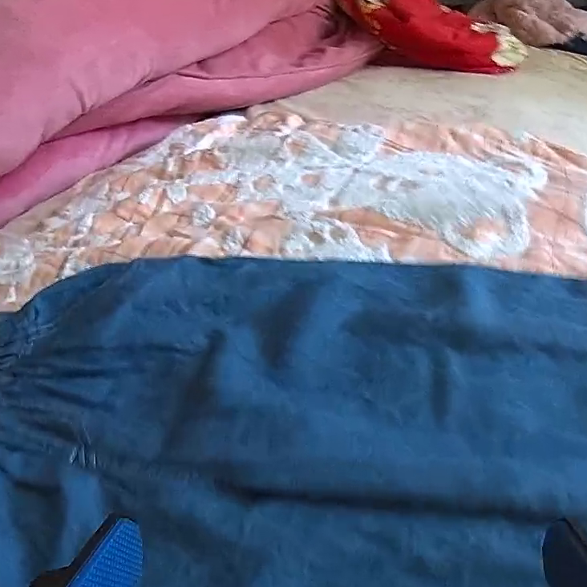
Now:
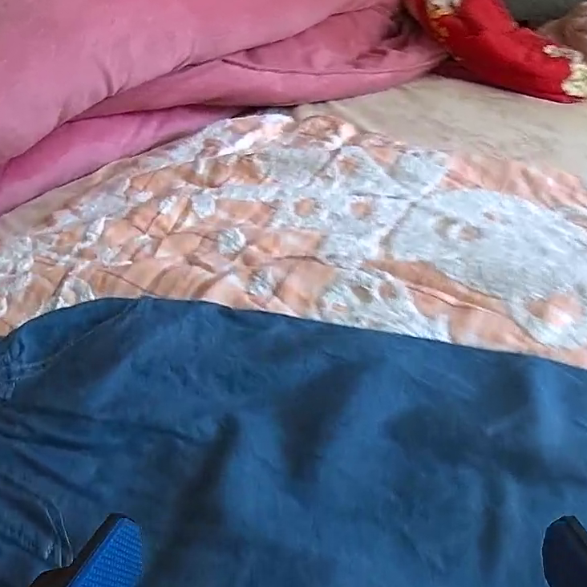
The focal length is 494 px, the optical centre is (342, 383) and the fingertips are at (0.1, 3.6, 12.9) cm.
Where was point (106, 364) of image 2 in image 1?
[112, 307]
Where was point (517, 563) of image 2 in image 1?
[466, 410]
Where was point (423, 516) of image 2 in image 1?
[380, 383]
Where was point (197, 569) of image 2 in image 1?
[198, 437]
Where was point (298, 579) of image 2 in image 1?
[280, 428]
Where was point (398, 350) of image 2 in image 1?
[348, 269]
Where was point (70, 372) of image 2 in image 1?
[81, 320]
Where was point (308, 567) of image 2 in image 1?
[288, 421]
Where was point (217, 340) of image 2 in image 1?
[200, 280]
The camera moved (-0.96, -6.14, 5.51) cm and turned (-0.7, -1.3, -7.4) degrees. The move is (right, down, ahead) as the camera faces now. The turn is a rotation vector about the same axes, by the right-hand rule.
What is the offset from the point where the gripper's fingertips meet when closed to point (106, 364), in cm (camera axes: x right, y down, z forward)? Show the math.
Same point in image 1: (112, 307)
Lens distortion: too large to triangulate
Depth by eye ≈ 24.4 cm
Right of the camera ≈ -12.7 cm
Down from the camera ≈ -1.0 cm
From the fingertips = (right, down, depth) - fingertips = (-12.7, -1.0, 24.4) - (0.1, 3.6, 12.9) = (-12.8, -4.6, 11.5) cm
Between the fingers? no
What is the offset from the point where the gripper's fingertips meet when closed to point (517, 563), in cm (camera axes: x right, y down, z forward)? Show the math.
Same point in image 1: (466, 410)
Lens distortion: too large to triangulate
Depth by eye ≈ 20.5 cm
Right of the camera ≈ 8.0 cm
Down from the camera ≈ 8.2 cm
From the fingertips = (right, down, depth) - fingertips = (8.0, 8.2, 20.5) - (0.1, 3.6, 12.9) = (7.9, 4.6, 7.6) cm
Between the fingers? no
